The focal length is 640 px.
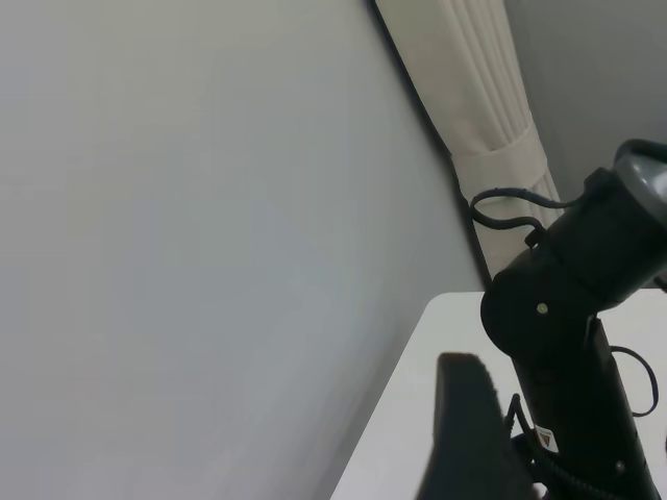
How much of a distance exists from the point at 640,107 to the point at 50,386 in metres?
1.00

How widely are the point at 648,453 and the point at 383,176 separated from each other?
1.627ft

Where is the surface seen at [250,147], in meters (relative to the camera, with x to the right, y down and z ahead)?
(-0.098, -0.121, 0.698)

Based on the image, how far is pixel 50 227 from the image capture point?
0.51 m

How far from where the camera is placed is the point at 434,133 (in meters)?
1.07

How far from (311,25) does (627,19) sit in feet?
1.73

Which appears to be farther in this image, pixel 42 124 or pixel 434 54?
pixel 434 54

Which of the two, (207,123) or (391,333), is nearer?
(207,123)

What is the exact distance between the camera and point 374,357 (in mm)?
914

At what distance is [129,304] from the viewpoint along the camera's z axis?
0.57 meters

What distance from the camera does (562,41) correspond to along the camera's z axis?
106.5cm

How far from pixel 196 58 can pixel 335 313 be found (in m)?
0.36

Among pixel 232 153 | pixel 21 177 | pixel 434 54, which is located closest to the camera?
pixel 21 177

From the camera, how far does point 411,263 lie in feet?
3.29

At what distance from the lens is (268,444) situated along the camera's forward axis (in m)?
0.73

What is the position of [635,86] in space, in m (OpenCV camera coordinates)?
(0.487, -0.283, 1.066)

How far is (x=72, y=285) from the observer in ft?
1.72
